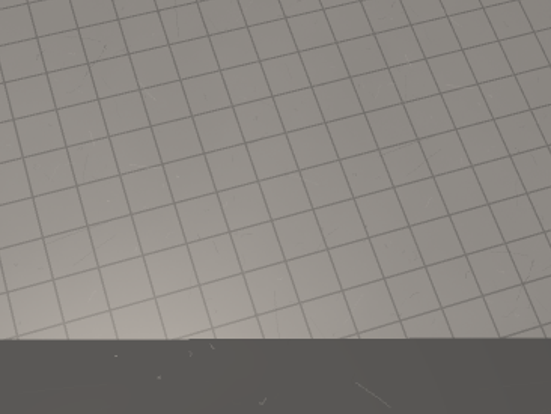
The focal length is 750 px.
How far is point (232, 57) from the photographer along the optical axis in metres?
0.358

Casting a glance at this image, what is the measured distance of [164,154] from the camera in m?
0.336

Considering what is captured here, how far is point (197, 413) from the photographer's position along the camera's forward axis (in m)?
0.294

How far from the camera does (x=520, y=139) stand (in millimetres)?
359

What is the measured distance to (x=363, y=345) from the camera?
1.024ft

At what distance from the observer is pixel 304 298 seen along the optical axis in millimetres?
319

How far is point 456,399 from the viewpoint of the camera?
30.8cm

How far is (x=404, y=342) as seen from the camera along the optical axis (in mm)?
314
